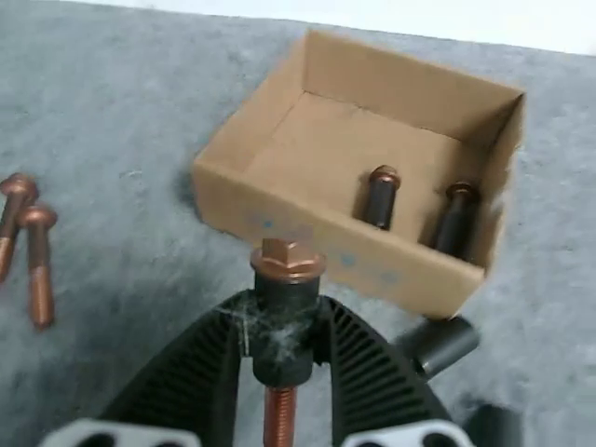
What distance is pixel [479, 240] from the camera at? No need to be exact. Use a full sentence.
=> Pixel [479, 240] lies at roughly 22cm from the camera.
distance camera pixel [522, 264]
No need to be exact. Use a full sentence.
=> Looking through the camera, pixel [522, 264] is about 25cm away.
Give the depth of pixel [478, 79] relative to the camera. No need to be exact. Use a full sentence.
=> The image puts pixel [478, 79] at a depth of 27cm.
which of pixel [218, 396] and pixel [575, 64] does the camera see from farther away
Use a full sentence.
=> Seen from the camera, of pixel [218, 396] and pixel [575, 64] the further one is pixel [575, 64].
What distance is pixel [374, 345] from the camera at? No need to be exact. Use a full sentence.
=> The image puts pixel [374, 345] at a depth of 10cm.
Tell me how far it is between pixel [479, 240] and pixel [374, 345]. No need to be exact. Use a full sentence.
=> The Euclidean distance from pixel [479, 240] to pixel [374, 345] measures 14cm.
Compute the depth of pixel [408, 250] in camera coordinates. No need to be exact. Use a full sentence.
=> The image puts pixel [408, 250] at a depth of 19cm.
